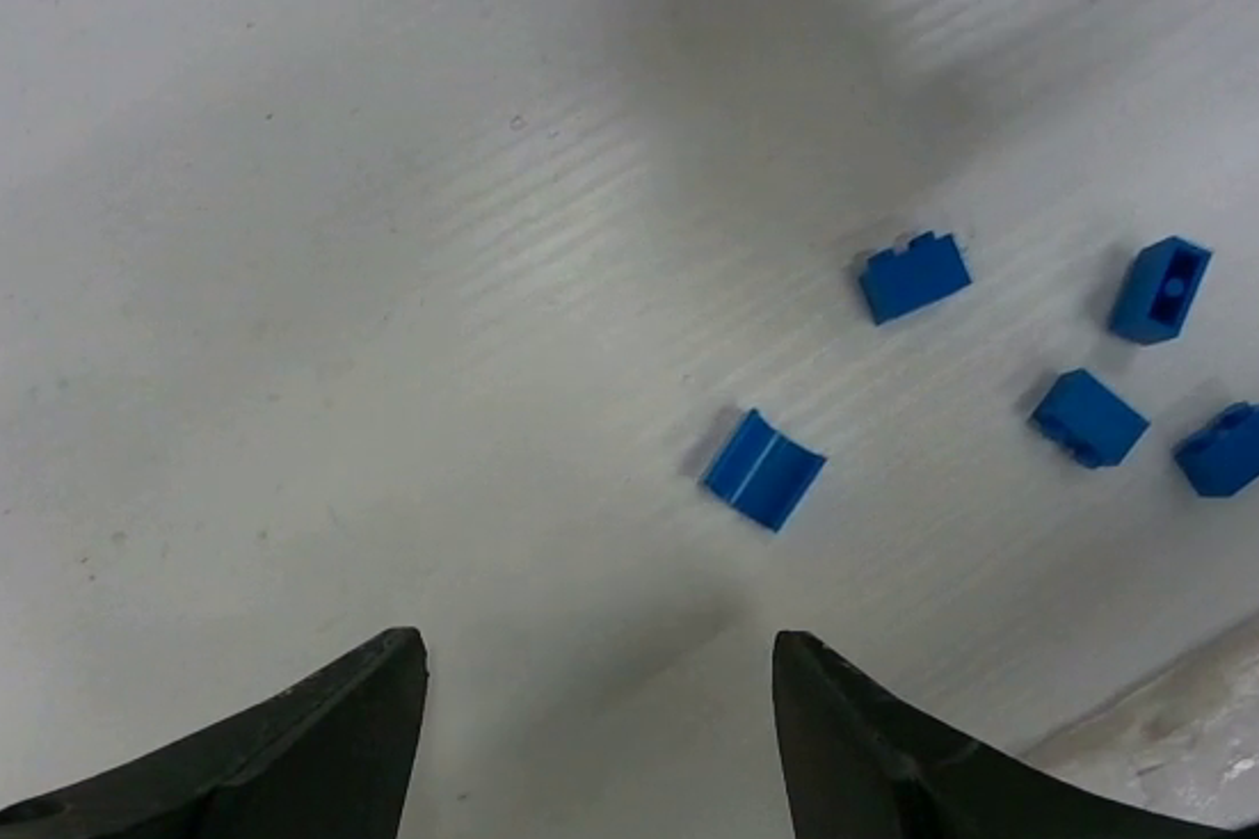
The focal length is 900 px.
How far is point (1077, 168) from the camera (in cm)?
15.9
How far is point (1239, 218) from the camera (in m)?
0.161
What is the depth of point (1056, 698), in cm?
16.6
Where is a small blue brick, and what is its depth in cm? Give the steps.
Location: (1246, 437)
Endpoints: (1213, 421), (1256, 477)
Size in the image = √((1256 − 1213)² + (477 − 421)²) = 71 px
True size ≈ 1.2 cm
Depth = focal length × true size / size in the image = 900 × 1.2 / 71 = 15.2 cm
